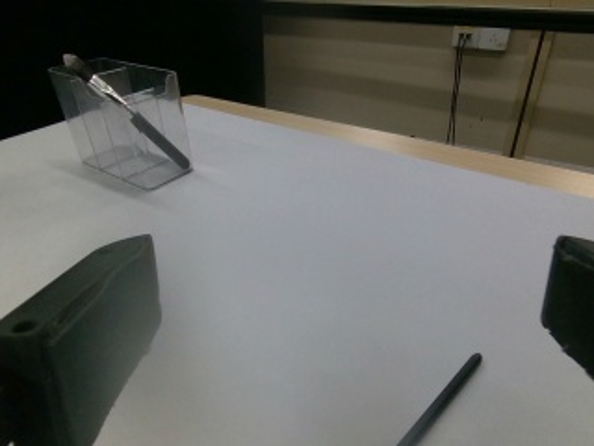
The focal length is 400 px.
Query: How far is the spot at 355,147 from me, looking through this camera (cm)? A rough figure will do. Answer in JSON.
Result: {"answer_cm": 46}
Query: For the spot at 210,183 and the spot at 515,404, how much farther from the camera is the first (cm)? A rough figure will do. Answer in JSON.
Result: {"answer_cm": 21}
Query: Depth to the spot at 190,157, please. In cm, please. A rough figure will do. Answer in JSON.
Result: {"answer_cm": 42}
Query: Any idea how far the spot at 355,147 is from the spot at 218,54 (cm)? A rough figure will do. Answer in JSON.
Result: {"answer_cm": 99}
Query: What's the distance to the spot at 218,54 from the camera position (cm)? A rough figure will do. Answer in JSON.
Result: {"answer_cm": 128}
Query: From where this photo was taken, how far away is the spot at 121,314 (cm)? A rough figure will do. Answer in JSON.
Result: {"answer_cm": 7}
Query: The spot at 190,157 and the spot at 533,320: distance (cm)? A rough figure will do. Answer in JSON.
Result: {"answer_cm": 34}
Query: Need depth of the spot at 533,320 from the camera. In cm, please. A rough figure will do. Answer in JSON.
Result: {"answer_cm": 24}
